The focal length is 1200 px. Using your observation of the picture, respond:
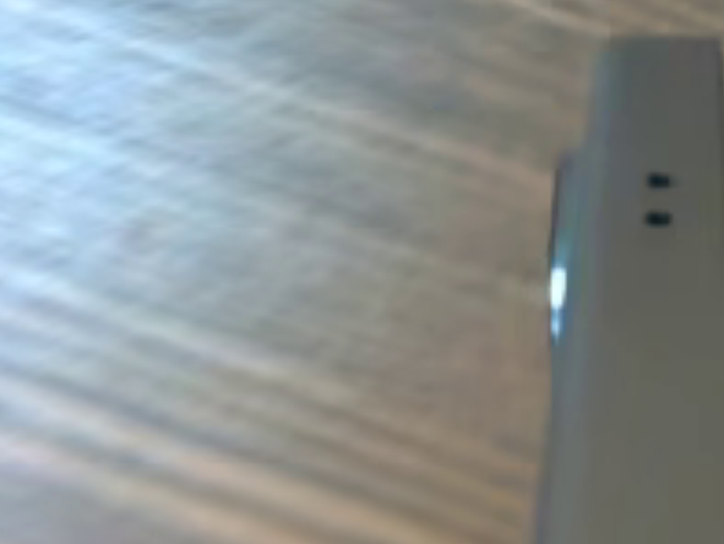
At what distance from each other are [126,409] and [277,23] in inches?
2.06

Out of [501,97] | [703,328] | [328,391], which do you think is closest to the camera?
[703,328]

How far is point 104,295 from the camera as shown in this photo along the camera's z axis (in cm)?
13.8

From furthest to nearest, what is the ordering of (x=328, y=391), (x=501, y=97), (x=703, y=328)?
(x=328, y=391)
(x=501, y=97)
(x=703, y=328)

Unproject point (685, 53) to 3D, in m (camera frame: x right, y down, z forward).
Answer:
(0.028, -0.019, 0.101)

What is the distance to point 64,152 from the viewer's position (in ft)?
0.424

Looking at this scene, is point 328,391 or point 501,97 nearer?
point 501,97

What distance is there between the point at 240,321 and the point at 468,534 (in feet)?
0.120

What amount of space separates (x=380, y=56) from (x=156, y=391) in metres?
0.050

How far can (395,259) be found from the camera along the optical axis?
0.126 metres

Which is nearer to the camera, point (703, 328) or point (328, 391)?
point (703, 328)

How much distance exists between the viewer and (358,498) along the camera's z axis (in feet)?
0.474

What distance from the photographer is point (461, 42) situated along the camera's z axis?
0.111 m

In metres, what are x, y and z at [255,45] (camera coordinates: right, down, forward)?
(-0.009, -0.021, 0.117)

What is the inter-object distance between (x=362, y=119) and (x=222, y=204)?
0.018 m

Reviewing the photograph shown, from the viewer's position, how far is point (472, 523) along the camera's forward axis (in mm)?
142

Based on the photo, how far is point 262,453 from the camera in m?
0.145

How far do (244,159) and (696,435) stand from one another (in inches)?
2.54

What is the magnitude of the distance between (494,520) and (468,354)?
0.024 meters

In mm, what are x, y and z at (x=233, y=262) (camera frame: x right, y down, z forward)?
(-12, -1, 131)

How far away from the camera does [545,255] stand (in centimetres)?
12.1

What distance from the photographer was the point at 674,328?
7.9 cm
